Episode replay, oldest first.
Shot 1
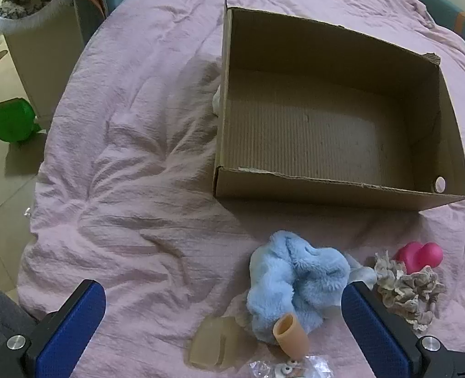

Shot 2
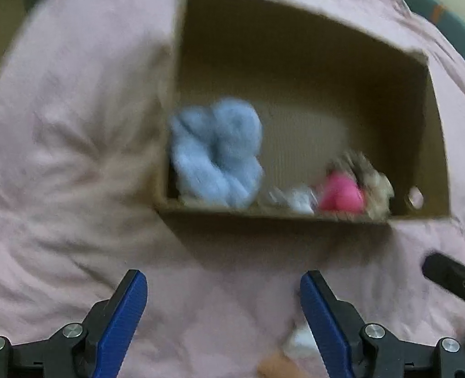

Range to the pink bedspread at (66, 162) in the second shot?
Estimated at 24.6cm.
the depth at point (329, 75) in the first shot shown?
I'd say 34.4cm.
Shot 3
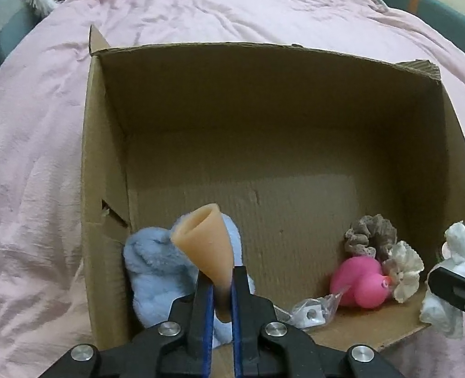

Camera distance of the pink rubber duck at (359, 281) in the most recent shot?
19.0cm or so.
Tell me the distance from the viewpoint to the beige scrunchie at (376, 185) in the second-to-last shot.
It's about 25.6cm away.
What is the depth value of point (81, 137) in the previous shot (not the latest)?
Estimated at 26.0cm.
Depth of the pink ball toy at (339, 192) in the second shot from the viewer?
Roughly 26.1cm from the viewpoint.
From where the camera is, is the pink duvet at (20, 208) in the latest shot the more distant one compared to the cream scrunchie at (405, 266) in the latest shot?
Yes.
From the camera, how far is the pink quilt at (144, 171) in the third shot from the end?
Looks like 31.1cm.
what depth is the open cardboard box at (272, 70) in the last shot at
Maybe 17.9cm.
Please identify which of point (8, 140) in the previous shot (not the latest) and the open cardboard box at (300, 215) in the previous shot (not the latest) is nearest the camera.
The open cardboard box at (300, 215) in the previous shot (not the latest) is closer to the camera.
